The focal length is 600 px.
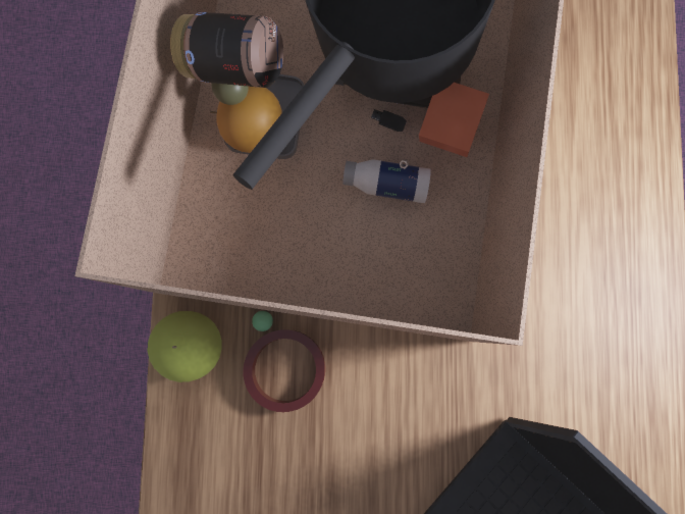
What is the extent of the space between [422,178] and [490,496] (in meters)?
0.392

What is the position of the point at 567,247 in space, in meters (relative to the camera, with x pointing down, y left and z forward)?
(-0.013, -0.292, 0.756)

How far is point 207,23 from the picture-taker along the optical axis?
1.963ft

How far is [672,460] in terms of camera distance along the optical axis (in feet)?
2.365

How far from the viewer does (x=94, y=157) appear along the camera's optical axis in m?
1.689

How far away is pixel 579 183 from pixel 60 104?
1478 millimetres

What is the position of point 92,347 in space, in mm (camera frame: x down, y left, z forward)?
(239, 659, 1624)

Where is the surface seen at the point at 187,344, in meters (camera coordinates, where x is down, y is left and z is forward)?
(0.097, 0.171, 0.673)

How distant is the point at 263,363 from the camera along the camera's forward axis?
74.3 cm

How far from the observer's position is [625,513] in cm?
61.2

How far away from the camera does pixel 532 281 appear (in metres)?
0.751

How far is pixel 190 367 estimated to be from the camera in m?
0.677

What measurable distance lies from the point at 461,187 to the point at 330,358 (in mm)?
276

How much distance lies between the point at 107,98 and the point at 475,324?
138.6 cm

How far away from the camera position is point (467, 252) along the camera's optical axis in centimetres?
75.4

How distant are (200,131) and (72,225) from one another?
1.044 meters

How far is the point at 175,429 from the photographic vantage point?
2.411 ft

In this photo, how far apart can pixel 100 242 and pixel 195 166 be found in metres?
0.231
